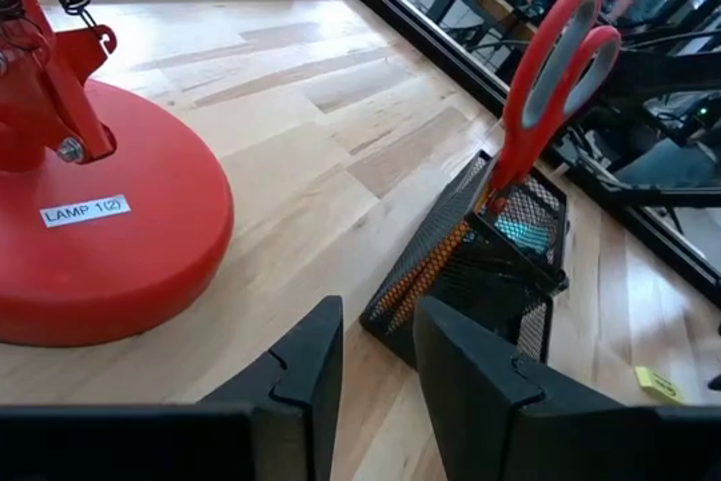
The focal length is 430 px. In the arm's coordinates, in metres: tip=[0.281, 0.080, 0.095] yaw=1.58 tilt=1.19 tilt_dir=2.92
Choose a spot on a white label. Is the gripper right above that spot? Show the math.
White label: at (72, 213)
Where the gripper would land: (242, 455)
Error right in the picture ~ -0.096 m
Error up in the picture ~ 0.072 m
Picture right, in the arm's axes = (cos(yaw), sin(yaw)) = (cos(1.58), sin(1.58)) = (-0.009, 1.000)
Picture up, in the arm's axes = (-sin(yaw), cos(yaw)) = (-1.000, -0.009)
Move = error right * picture right + error up * picture up = -0.096 * (-0.009, 1.000) + 0.072 * (-1.000, -0.009) = (-0.071, -0.097) m
New position = tip + move = (0.281, 0.080) + (-0.071, -0.097) = (0.210, -0.017) m
Distance to move = sqrt((-0.071)**2 + (-0.097)**2) = 0.120 m
Lined up (within 0.02 m)? 0.120 >= 0.02, so no
